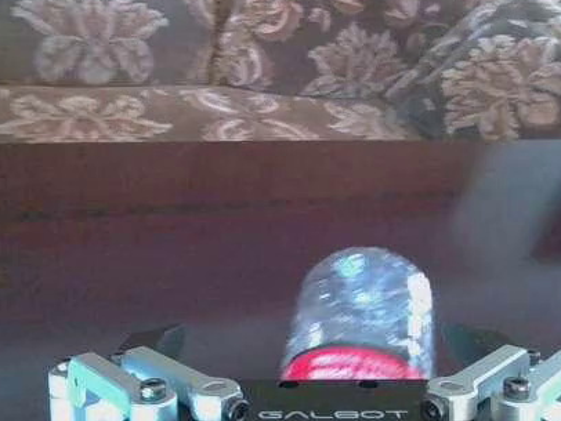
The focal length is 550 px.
Roughly how far is the surface at (203, 119) from the surface at (376, 0) in the actual scene?
0.55 meters

Guess how far the surface at (376, 0) is from the lens.
1.36 meters

What's the range from the camera to the surface at (39, 138)?
1.03 meters

Is the surface at (333, 42) less than 3 meters from the camera? (yes/no)
yes

Compute the depth of the surface at (279, 109) in camera coordinates.
1.31 meters

Looking at this photo, what's the depth of the surface at (203, 119)?
1.20 meters

Is the surface at (243, 60) at less than 2.5 meters from the camera? (yes/no)
yes

Find the depth of the surface at (230, 42).
1.34 meters

